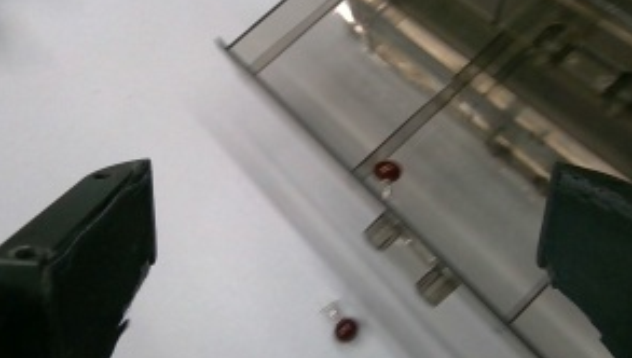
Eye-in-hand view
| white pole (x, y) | not in this picture |
